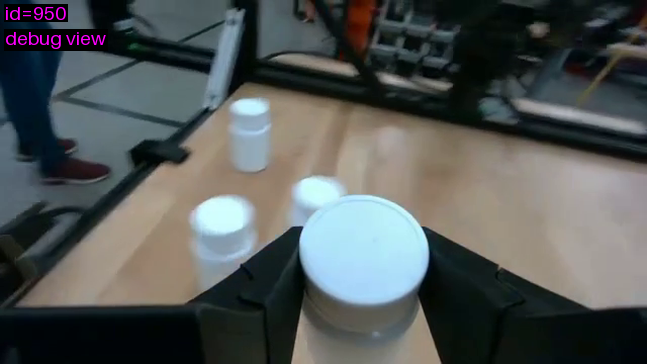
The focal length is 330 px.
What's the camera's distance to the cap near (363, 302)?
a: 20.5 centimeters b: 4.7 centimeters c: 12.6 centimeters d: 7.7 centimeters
d
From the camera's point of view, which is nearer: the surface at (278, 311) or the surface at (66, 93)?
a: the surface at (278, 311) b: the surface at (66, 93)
a
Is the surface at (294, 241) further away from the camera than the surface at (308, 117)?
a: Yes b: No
b
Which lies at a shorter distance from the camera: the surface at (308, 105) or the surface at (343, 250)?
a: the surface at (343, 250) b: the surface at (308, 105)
a
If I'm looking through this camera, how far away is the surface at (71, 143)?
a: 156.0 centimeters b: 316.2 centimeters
a
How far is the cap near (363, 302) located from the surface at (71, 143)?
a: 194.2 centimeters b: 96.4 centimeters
a
